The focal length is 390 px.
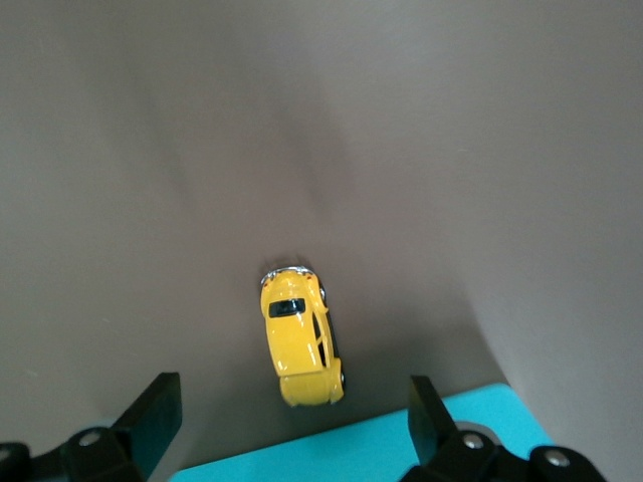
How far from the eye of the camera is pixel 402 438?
27.5 centimetres

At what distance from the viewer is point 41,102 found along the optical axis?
295mm

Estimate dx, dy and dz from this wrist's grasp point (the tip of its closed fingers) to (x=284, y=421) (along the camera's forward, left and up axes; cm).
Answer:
(15.8, 2.2, -8.9)

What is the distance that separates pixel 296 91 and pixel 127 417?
0.22 m

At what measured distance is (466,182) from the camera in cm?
26.7

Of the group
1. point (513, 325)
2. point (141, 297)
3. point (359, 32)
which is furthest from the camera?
point (141, 297)

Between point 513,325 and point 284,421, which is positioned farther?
point 284,421

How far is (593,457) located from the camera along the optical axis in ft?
0.96

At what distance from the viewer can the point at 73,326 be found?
330 mm

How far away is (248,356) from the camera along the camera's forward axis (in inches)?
12.38

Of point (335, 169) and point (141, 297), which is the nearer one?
point (335, 169)

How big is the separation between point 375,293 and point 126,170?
212 mm

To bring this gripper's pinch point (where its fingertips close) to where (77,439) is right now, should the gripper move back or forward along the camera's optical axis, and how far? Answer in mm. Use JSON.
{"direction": "back", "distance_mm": 60}

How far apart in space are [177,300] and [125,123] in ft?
0.47

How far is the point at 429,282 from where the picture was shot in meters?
0.28

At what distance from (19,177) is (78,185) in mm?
52

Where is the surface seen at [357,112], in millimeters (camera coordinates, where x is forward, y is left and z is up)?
(267, -23, 89)

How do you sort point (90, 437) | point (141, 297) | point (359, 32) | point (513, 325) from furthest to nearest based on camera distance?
point (141, 297) > point (513, 325) > point (359, 32) > point (90, 437)

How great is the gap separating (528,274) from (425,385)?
178 mm

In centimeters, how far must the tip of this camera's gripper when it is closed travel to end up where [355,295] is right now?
13.5

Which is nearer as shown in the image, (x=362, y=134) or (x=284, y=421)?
(x=362, y=134)

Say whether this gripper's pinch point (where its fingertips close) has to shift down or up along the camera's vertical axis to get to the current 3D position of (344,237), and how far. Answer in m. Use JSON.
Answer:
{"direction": "up", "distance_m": 0.064}

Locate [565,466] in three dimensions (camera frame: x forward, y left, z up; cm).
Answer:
(9.2, -5.7, -5.3)

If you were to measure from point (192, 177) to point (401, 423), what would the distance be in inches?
9.57

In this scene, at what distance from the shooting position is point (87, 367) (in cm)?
33.6

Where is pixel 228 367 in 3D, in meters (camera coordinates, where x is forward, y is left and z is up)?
(0.318, 0.078, -0.102)

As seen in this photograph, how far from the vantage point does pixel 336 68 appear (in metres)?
0.26
